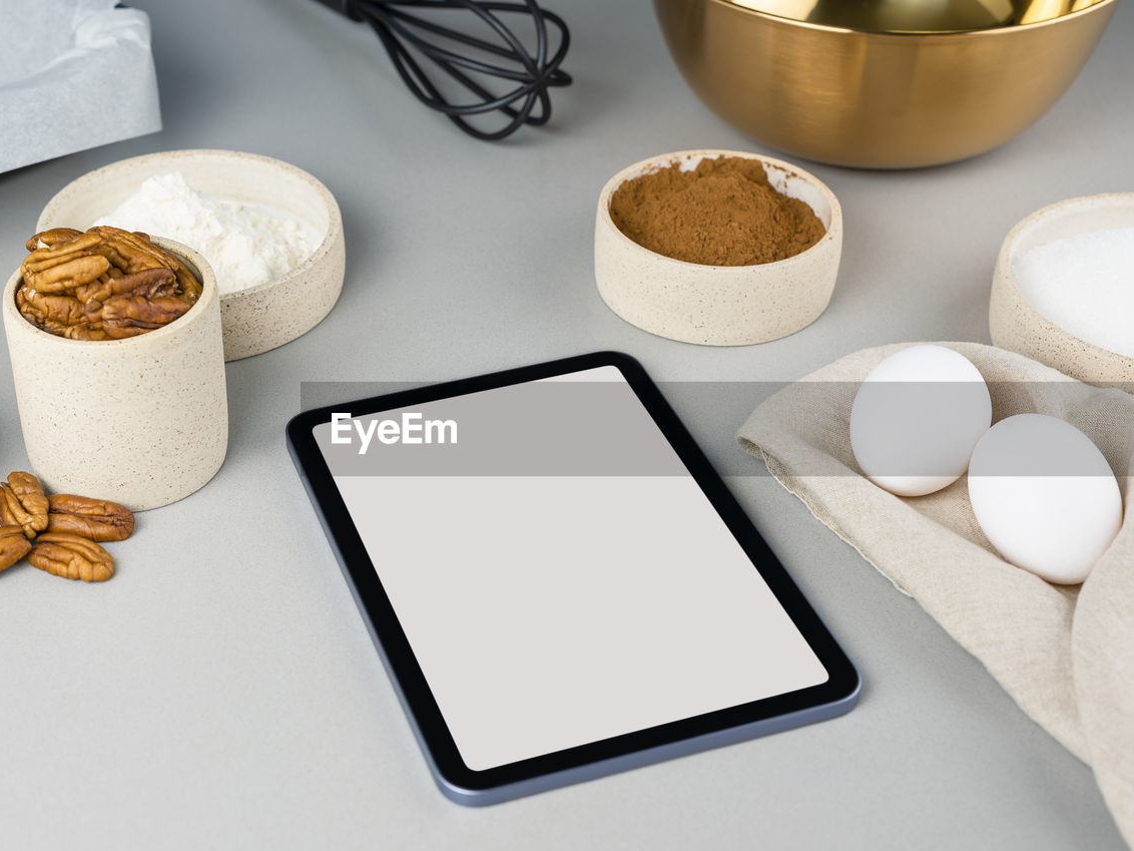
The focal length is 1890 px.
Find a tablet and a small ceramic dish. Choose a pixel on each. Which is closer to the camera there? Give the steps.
Tablet: pixel (561, 576), depth ≈ 62.1 cm
Small ceramic dish: pixel (237, 184), depth ≈ 76.3 cm
Comparison: 62.1 < 76.3
Closer to the camera: tablet
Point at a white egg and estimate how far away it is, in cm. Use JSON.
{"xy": [1045, 495], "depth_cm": 59.1}
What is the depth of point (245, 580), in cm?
62.7
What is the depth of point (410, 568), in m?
0.62
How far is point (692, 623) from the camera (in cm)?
60.5
